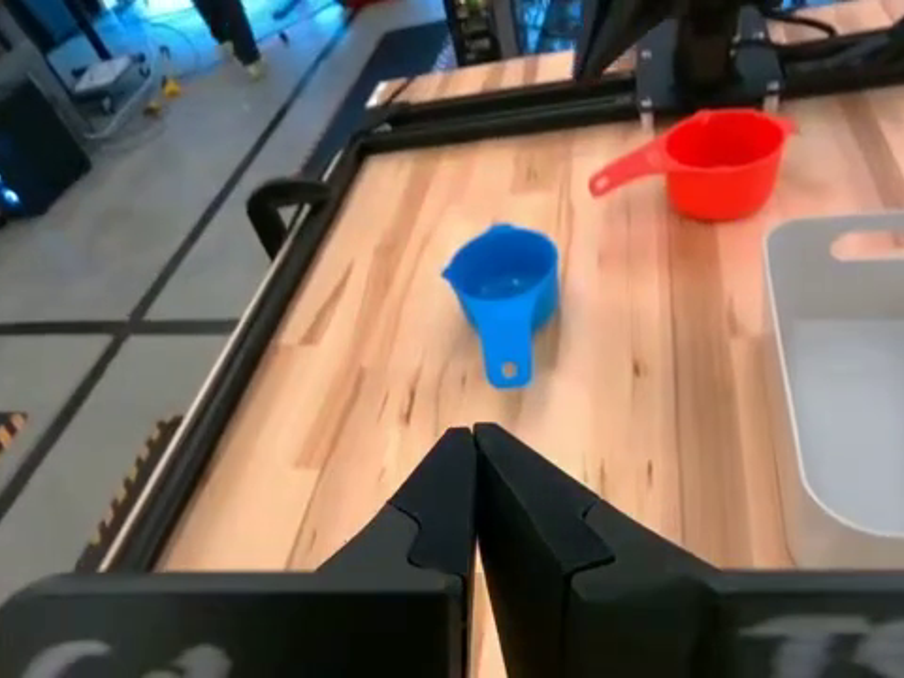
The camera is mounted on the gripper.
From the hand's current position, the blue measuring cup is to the right.
